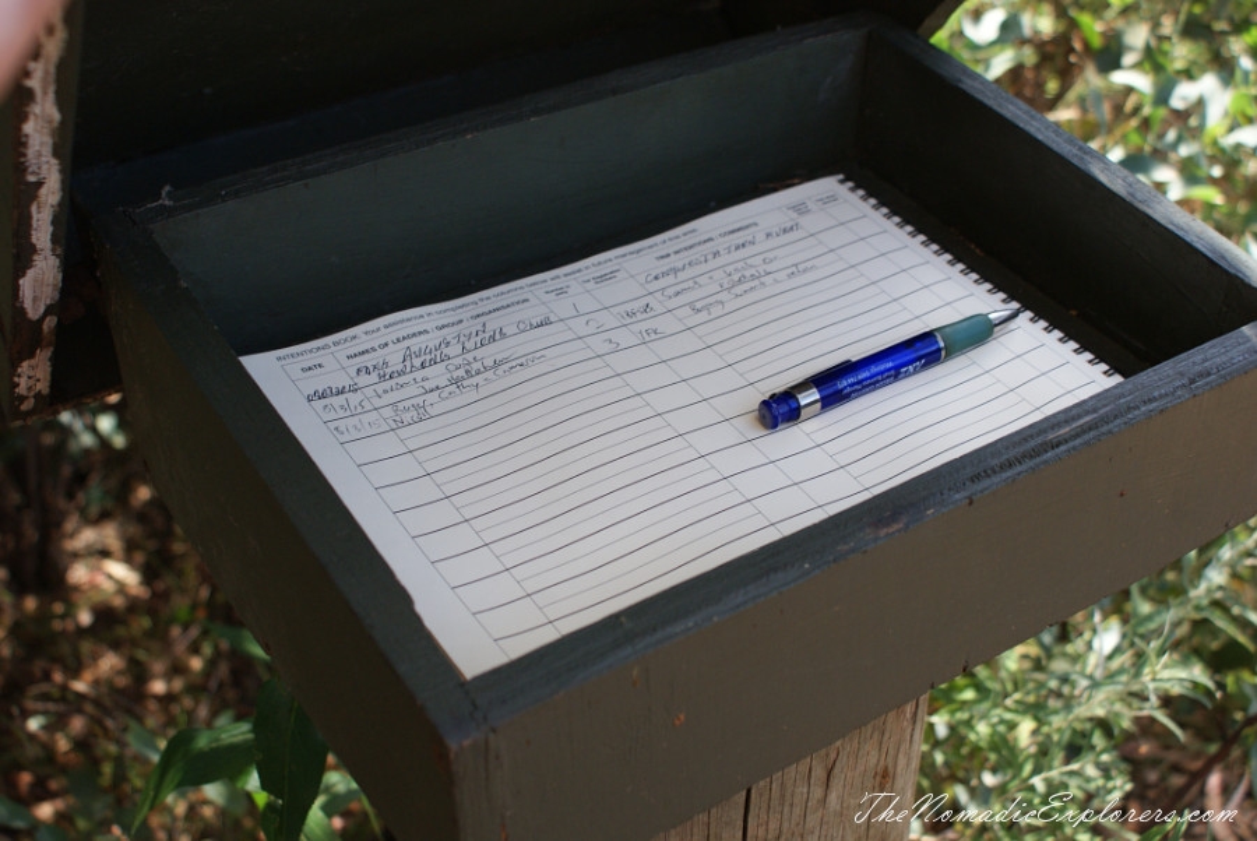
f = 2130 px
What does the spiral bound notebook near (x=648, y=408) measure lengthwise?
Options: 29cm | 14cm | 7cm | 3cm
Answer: 29cm
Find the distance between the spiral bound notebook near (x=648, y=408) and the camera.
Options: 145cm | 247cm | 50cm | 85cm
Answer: 85cm
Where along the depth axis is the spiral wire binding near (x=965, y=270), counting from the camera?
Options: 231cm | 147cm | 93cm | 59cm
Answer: 93cm
